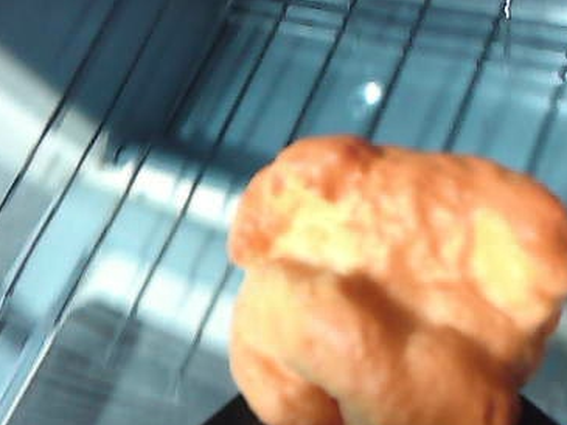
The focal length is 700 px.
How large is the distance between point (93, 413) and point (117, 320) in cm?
3.7

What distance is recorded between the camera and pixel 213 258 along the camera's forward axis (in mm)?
290

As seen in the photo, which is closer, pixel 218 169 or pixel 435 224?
pixel 435 224

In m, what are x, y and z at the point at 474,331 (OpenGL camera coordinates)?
(0.024, -0.015, -0.087)

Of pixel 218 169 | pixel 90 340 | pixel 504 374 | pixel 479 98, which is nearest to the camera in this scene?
pixel 504 374

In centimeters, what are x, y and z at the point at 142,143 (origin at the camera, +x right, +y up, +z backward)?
(-5.5, 2.7, -28.5)

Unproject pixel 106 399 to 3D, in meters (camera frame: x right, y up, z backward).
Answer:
(-0.068, -0.073, -0.284)

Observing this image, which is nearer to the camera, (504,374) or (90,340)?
(504,374)

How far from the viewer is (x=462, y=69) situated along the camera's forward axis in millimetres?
259

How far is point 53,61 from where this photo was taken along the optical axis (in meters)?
0.25

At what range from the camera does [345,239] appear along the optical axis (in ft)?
0.30

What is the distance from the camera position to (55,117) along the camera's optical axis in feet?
0.83

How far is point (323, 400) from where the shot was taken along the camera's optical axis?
90mm

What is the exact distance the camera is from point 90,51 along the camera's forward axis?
0.26m

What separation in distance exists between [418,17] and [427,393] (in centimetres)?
21.7

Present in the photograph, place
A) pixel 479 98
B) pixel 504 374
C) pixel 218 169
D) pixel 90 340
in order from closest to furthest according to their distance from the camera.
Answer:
pixel 504 374, pixel 479 98, pixel 218 169, pixel 90 340

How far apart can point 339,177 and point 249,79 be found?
20.6 centimetres

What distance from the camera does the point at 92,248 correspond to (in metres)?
0.32

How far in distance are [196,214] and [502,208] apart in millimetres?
185

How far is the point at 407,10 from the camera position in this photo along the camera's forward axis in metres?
0.28

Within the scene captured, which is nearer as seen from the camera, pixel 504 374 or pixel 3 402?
pixel 504 374

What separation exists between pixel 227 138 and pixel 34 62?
0.07 meters

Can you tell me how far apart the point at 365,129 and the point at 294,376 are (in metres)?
0.18
